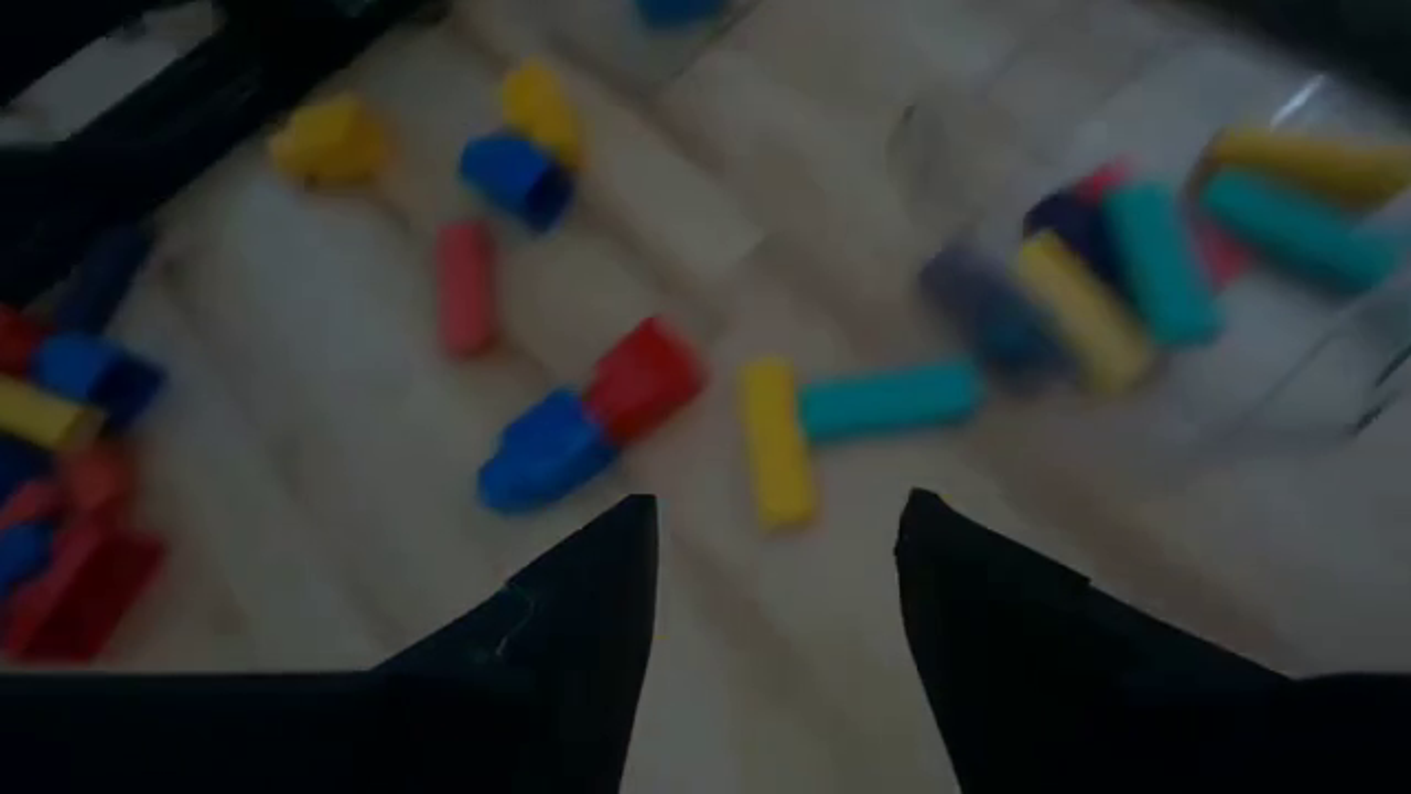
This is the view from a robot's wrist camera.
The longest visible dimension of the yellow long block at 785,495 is seven centimetres.
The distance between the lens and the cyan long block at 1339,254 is thirty centimetres.
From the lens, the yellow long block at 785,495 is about thirty centimetres away.
